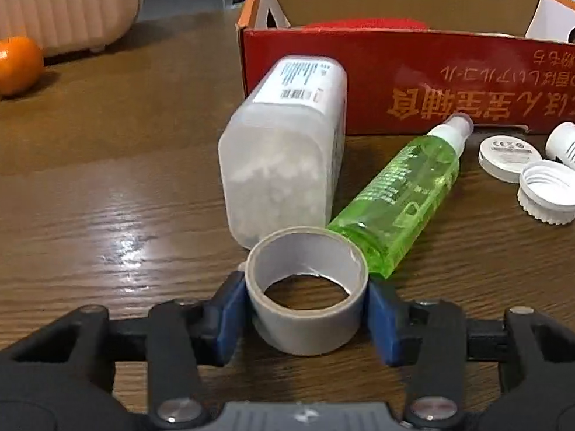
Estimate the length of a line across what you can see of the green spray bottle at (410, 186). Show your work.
Real span ≈ 3.1 cm
Opposite edges: (387, 164), (436, 211)
Apparent span = sqrt((436 - 387)^2 + (211 - 164)^2) = 68 px
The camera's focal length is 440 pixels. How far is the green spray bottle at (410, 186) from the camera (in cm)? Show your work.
Distance = focal length * real span / apparent span = 440 * 3.1 / 68 = 20.1 cm
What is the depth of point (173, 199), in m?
0.225
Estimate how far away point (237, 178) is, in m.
0.169
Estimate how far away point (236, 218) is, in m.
0.181
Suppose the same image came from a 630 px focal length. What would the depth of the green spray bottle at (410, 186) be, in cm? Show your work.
Distance = focal length * real span / apparent span = 630 * 3.1 / 68 = 28.7 cm
